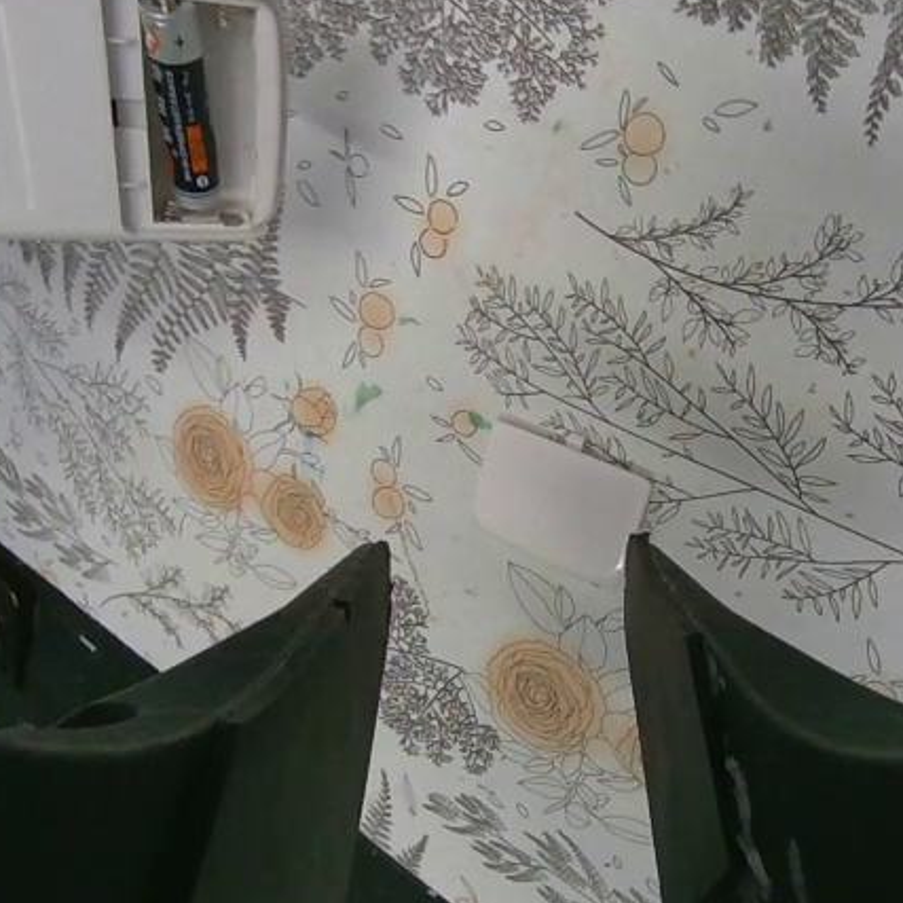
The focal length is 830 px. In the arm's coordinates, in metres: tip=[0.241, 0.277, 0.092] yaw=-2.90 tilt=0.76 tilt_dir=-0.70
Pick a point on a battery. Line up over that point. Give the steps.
Battery: pixel (172, 43)
Going straight down, the gripper lands at: (662, 453)
Gap right in the picture ≈ -0.074 m
Gap up in the picture ≈ 0.092 m
Picture right, in the arm's axes = (cos(yaw), sin(yaw)) = (cos(-2.90), sin(-2.90)) = (-0.971, -0.239)
Picture up, in the arm's axes = (-sin(yaw), cos(yaw)) = (0.239, -0.971)
Move = gap right × picture right + gap up × picture up = -0.074 × (-0.971, -0.239) + 0.092 × (0.239, -0.971) = (0.094, -0.072) m
New position = tip + move = (0.241, 0.277) + (0.094, -0.072) = (0.335, 0.205) m
Distance to move = √(0.094² + (-0.072)²) = 0.118 m
Lined up to begin with (within 0.02 m)? 0.118 ≥ 0.02, so no
